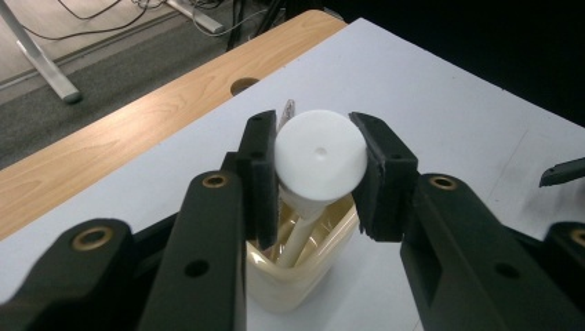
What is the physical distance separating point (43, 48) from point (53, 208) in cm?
158.0

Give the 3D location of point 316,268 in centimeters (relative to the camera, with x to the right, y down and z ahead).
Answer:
(1.3, 5.4, 15.7)

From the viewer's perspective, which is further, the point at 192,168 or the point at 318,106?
the point at 318,106

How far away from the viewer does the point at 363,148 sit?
9.9 centimetres

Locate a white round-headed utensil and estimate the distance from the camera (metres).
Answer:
(320, 155), 0.099 metres

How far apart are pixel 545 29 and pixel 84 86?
1611 mm

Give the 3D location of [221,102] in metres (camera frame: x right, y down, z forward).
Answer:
(-0.095, -0.084, 0.399)

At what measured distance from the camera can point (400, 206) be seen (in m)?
0.09

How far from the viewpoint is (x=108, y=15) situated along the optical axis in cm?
162.6

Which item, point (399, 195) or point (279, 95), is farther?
point (279, 95)

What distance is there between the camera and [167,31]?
1.59 metres

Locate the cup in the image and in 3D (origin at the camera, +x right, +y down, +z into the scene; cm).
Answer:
(304,275), at (0.6, 5.6, 15.2)

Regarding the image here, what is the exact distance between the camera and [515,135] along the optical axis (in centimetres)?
37.5

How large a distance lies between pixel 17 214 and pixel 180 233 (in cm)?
33.4

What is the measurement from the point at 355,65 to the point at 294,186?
14.96 inches

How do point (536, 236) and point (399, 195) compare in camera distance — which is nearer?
point (399, 195)

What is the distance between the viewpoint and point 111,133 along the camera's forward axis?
0.35m

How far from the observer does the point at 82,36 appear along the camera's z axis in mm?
1496

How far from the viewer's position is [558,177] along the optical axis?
11.03 inches
